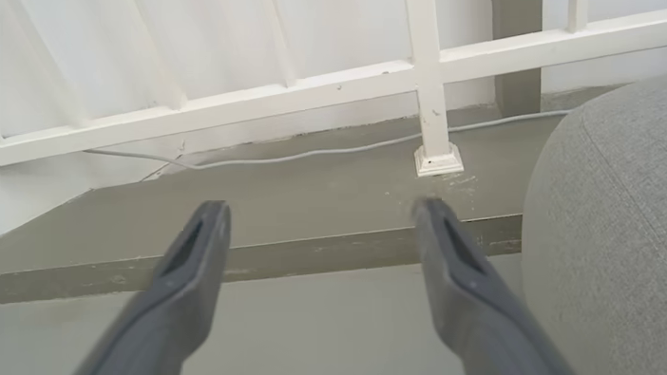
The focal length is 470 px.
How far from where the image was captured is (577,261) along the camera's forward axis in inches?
12.83

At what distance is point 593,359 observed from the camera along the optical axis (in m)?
0.298

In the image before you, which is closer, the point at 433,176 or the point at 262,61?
the point at 433,176

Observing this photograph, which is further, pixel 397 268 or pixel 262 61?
pixel 262 61

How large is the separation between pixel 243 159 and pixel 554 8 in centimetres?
63.2

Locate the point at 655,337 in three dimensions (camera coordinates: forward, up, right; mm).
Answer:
(244, -76, 163)

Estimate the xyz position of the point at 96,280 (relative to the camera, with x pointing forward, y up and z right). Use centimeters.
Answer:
(79.1, -16.3, -41.4)

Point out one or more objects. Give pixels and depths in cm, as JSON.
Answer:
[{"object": "railing", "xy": [415, 27], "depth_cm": 64.0}]

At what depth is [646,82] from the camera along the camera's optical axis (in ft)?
1.230

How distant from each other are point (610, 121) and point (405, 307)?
38.4 centimetres

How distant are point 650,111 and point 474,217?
0.339 meters

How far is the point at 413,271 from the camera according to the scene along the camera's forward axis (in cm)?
69.5

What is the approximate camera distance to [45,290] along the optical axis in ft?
2.682

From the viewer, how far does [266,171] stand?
2.928 feet

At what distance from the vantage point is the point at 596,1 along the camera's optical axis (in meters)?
0.796

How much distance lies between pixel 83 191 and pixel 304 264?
58.1 cm

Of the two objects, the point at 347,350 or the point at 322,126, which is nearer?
the point at 347,350

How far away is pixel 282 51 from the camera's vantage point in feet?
2.234
